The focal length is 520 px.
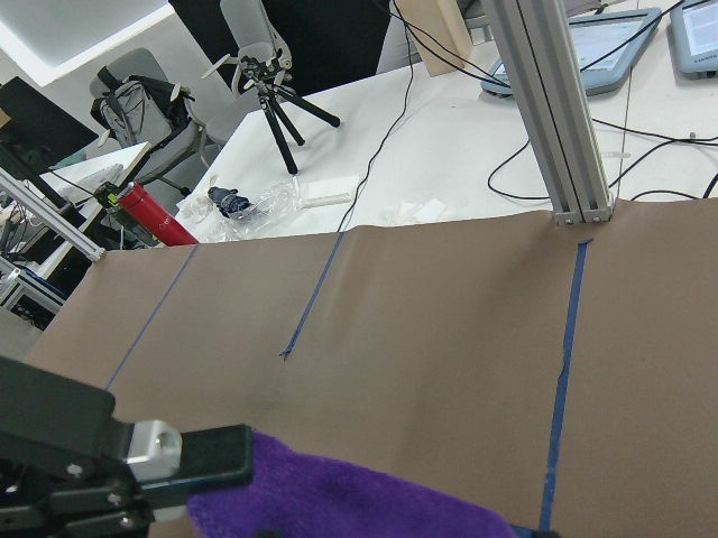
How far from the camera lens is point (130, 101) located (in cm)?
294.1

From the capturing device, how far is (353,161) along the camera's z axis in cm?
122.8

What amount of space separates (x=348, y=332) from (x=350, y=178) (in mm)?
531

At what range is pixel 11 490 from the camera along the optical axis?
0.741 ft

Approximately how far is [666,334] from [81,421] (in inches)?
20.68

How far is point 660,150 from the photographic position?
0.80m

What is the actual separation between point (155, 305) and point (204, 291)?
0.450 ft

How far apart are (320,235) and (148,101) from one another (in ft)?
8.00

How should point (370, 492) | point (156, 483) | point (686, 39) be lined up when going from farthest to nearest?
1. point (686, 39)
2. point (370, 492)
3. point (156, 483)

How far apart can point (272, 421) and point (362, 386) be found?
142 millimetres

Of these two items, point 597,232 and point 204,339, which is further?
point 204,339

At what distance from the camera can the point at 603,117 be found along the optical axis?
0.91 m

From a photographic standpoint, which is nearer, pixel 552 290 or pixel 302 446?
pixel 552 290

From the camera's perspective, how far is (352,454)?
2.019ft

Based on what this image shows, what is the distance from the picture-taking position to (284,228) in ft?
3.91

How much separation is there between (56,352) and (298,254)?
63.8cm

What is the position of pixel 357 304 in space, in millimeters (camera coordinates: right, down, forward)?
(-5, 55, 771)

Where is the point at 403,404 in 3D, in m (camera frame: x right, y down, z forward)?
(0.052, 0.165, 0.624)

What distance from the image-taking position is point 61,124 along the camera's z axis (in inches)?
71.42

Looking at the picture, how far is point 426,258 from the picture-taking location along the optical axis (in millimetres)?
759

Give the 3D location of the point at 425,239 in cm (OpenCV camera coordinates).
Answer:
(9.9, -4.3, 78.4)

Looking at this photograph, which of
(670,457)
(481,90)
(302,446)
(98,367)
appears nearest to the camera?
(670,457)

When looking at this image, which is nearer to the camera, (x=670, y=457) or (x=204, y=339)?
(x=670, y=457)
